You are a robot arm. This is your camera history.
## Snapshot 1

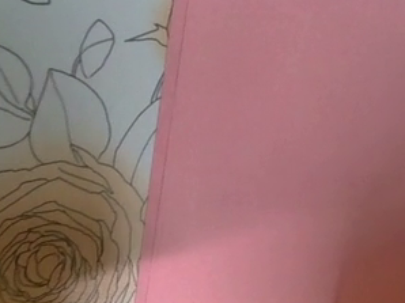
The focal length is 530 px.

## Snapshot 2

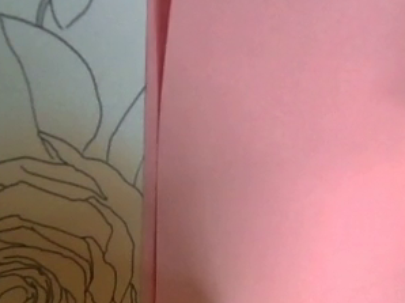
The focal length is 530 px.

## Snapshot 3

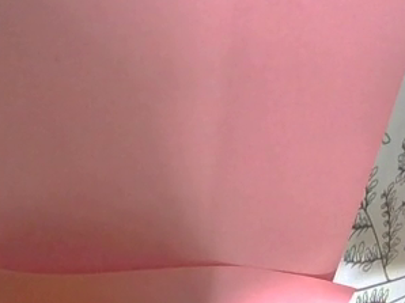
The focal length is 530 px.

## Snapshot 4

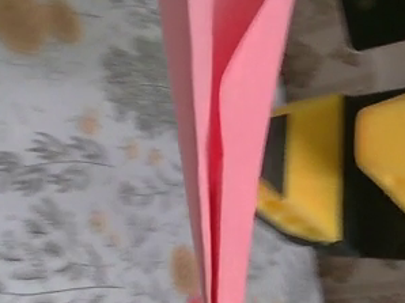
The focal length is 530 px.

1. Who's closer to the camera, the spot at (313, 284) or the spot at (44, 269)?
the spot at (44, 269)
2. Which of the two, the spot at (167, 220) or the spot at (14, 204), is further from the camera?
the spot at (167, 220)
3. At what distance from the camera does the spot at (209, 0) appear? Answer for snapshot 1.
around 108 mm
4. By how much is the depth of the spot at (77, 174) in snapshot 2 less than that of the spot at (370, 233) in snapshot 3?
63 mm
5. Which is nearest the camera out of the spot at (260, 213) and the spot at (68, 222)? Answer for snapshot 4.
the spot at (260, 213)
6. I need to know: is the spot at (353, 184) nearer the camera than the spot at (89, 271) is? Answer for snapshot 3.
nope
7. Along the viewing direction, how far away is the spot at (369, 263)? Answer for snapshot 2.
around 103 mm
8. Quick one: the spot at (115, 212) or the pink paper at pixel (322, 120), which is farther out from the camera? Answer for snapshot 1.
the pink paper at pixel (322, 120)
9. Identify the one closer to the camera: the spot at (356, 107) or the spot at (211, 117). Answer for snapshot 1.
the spot at (211, 117)
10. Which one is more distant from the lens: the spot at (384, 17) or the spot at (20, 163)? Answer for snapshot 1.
the spot at (384, 17)
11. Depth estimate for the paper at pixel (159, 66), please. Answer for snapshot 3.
around 75 mm
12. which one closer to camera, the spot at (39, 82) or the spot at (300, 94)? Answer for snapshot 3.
the spot at (39, 82)
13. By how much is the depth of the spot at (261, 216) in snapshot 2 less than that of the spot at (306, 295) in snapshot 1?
50 mm
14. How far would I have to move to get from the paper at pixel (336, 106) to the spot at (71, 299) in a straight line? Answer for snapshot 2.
around 50 mm
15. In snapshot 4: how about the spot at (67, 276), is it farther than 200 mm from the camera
yep
